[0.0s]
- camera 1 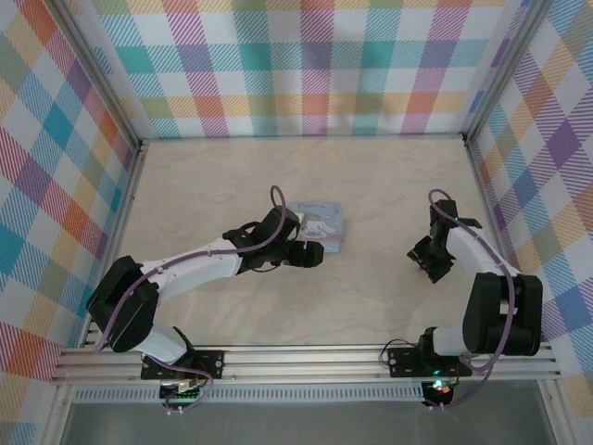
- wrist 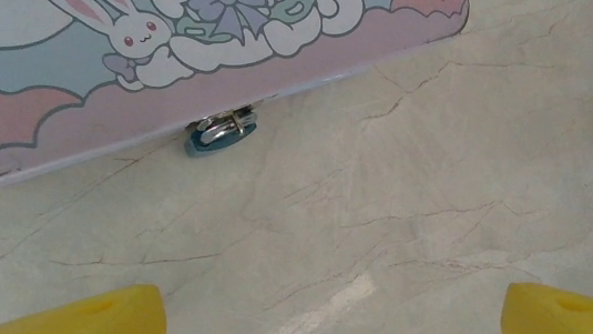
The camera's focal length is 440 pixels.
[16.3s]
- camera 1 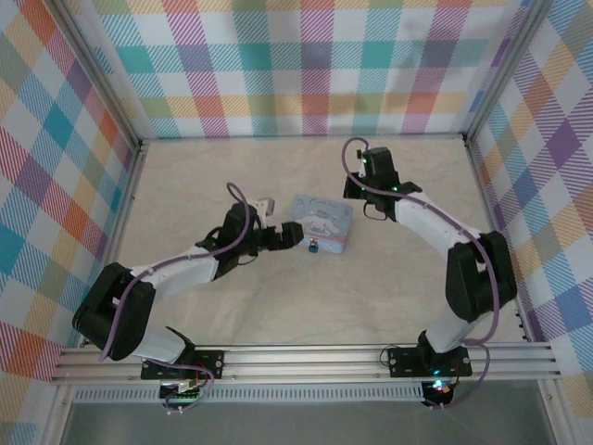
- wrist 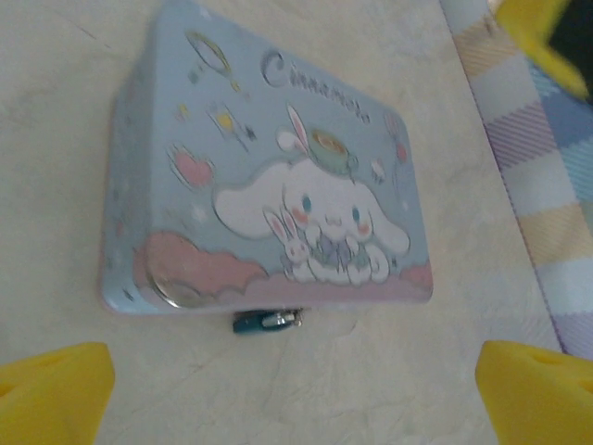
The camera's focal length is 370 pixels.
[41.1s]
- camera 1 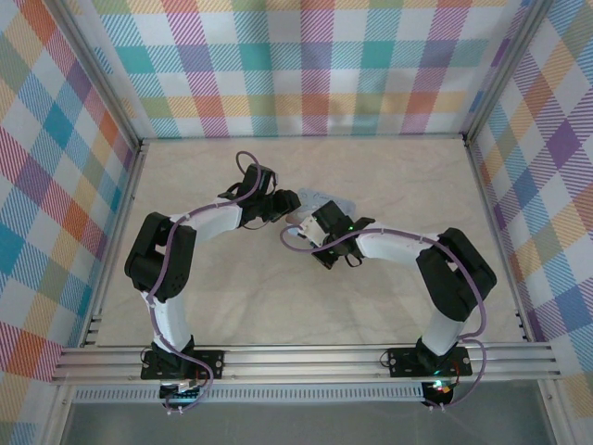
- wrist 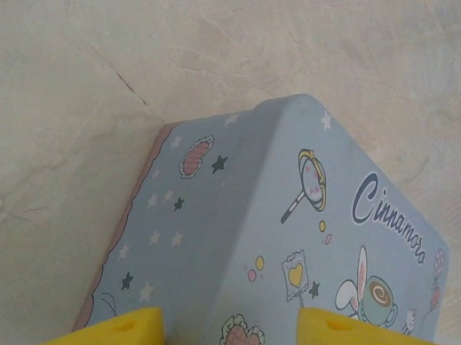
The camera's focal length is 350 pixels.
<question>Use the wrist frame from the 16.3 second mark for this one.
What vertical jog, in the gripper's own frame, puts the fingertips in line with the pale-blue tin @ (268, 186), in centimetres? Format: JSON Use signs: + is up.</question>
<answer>{"up_cm": 1.8}</answer>
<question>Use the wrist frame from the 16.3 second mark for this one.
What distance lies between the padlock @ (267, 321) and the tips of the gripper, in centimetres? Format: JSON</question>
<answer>{"estimate_cm": 10.4}</answer>
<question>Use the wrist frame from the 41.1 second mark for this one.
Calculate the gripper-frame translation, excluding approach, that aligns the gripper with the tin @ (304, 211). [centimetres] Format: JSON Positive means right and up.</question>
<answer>{"right_cm": 2.4, "up_cm": 1.9}</answer>
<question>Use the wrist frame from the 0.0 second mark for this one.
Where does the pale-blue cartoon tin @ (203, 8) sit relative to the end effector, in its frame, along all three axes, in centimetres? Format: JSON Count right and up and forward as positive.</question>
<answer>{"right_cm": -3.3, "up_cm": 5.4, "forward_cm": 4.8}</answer>
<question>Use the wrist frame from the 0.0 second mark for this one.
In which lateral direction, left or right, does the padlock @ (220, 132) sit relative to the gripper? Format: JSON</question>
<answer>{"estimate": "left"}</answer>
